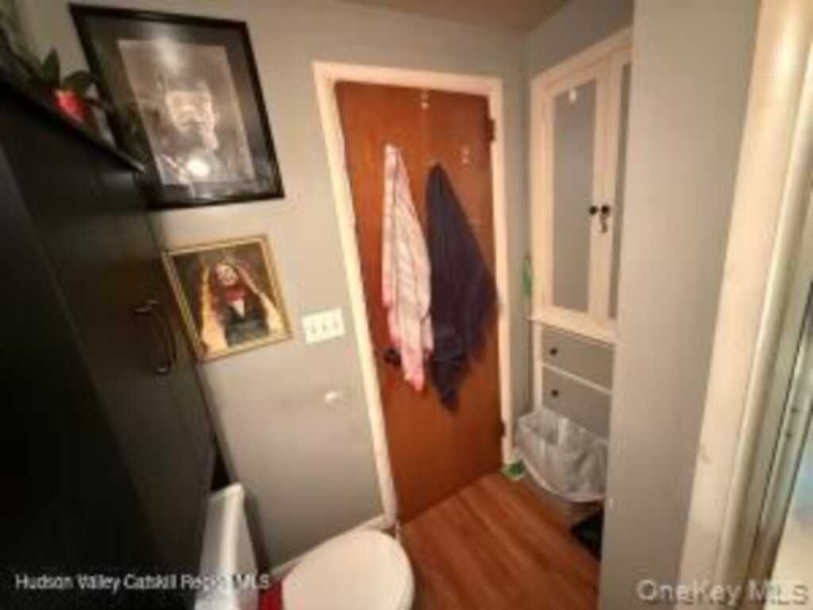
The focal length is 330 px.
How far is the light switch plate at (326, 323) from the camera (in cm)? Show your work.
Edge pixels: (303, 330), (345, 321)
Actual span ≈ 17.4 cm
Span in the image = sqrt((345 - 303)^2 + (330 - 321)^2) = 43 px
Distance from the camera = focal length * actual span / span in the image = 330 * 17.4 / 43 = 133.5 cm
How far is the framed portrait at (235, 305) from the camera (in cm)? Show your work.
Edge pixels: (213, 242), (243, 351)
Actual span ≈ 40.2 cm
Span in the image = sqrt((243 - 213)^2 + (351 - 242)^2) = 113 px
Distance from the camera = focal length * actual span / span in the image = 330 * 40.2 / 113 = 117.4 cm
